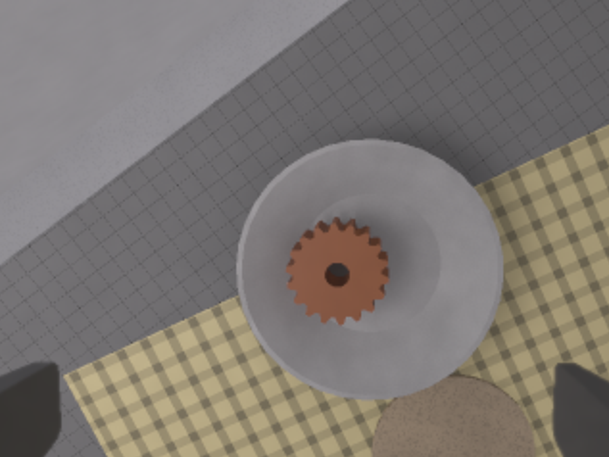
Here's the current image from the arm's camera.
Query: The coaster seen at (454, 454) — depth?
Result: Roughly 37.4 cm from the viewpoint.
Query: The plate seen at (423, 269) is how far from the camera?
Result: That's 35.5 cm.
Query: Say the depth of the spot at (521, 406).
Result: Close to 36.8 cm.
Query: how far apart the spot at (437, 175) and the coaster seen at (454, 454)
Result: It comes to 17.1 cm.
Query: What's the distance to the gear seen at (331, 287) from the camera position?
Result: Roughly 33.8 cm.
